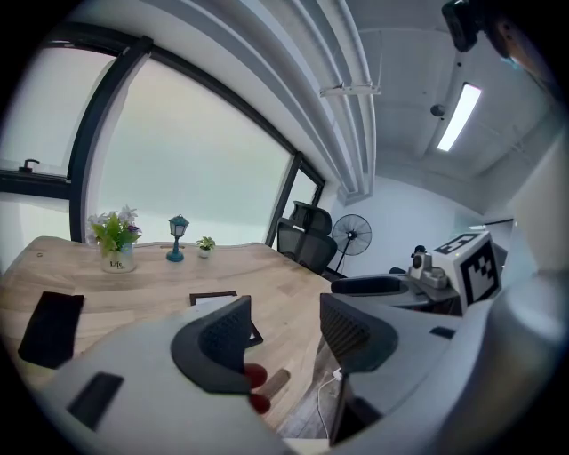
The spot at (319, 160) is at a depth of 58.8 in.
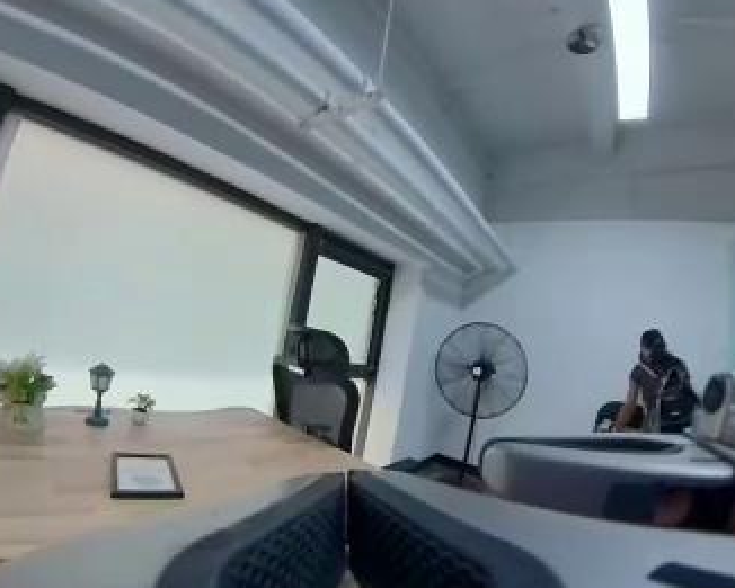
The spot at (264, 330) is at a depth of 73.6 in.
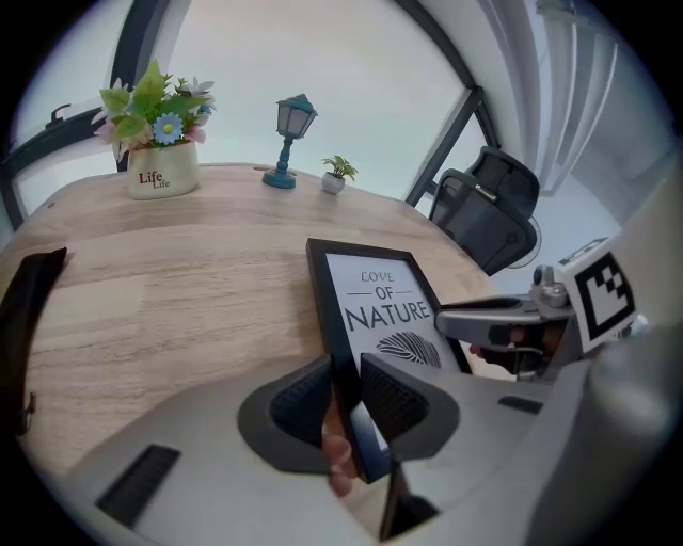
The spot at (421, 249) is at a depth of 14.3 in.
